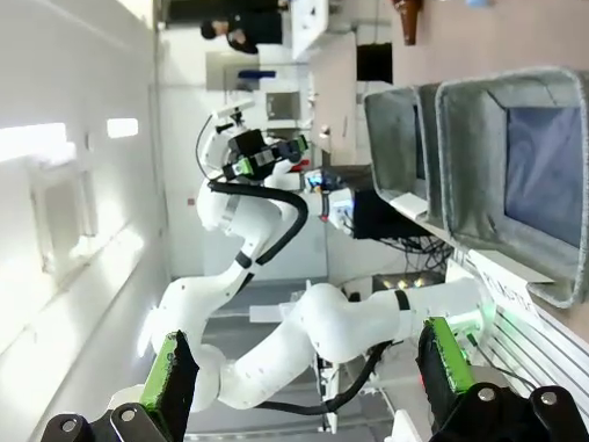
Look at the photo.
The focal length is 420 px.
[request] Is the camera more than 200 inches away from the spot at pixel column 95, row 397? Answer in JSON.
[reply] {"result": false}
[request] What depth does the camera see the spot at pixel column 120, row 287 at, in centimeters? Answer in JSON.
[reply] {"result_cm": 384.3}
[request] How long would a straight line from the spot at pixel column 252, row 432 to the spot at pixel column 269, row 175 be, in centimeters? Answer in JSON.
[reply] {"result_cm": 358.6}
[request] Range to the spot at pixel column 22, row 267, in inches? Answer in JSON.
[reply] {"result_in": 89.9}
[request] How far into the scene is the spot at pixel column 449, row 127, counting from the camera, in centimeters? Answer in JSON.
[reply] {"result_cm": 55.9}
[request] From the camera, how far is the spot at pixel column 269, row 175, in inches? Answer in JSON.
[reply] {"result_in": 29.7}
